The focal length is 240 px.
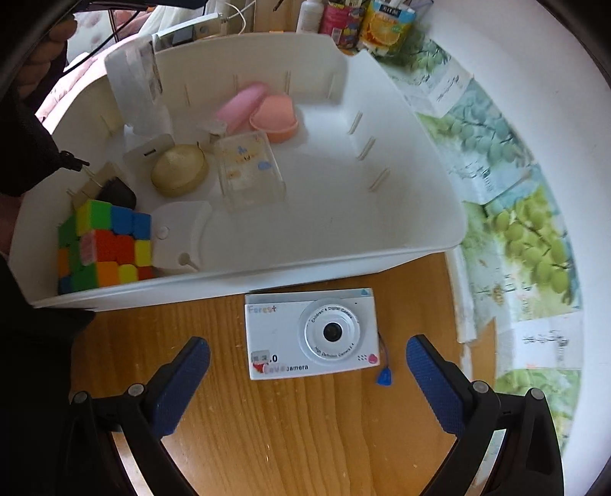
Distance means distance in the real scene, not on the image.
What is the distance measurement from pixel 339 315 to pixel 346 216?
87 millimetres

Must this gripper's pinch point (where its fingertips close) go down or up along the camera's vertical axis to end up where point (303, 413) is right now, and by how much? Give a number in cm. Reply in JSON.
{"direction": "down", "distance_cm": 7.0}

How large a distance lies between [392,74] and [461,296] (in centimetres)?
37.6

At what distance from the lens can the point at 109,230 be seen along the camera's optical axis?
9.6 cm

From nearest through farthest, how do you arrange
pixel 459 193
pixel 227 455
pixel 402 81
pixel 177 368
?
1. pixel 177 368
2. pixel 227 455
3. pixel 459 193
4. pixel 402 81

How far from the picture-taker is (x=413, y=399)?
0.17 meters

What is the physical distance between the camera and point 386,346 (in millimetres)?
173

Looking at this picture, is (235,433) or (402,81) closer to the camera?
(235,433)

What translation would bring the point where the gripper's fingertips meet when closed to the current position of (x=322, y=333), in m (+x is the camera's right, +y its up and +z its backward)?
(0.007, -0.004, -0.016)

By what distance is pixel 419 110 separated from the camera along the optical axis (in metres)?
0.26

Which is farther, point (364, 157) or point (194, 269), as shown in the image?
point (364, 157)

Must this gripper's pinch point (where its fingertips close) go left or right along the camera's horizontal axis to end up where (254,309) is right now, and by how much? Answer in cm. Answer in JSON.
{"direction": "left", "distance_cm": 3.5}

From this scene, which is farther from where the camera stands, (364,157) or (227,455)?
(364,157)

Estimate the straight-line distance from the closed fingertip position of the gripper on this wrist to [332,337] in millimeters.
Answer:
23

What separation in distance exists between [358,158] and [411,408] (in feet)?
0.77

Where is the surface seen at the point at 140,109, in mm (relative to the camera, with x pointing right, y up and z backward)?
(-153, 146, -135)

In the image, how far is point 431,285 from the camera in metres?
0.19

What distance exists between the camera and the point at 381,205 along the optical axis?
192mm

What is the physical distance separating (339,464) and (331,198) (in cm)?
22.6

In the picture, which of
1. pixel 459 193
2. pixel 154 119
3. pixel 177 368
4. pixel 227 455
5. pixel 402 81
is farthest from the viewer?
pixel 402 81

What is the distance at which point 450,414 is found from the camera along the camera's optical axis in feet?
0.20

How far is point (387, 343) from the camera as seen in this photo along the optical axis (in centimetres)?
17.3

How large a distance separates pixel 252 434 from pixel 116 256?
15.2 centimetres

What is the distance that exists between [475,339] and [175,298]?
264 millimetres

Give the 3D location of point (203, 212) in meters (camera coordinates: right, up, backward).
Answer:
(-0.080, 0.043, -0.162)

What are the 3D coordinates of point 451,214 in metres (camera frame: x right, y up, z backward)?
(0.081, 0.031, -0.116)

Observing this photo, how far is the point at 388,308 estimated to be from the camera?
7.10 inches
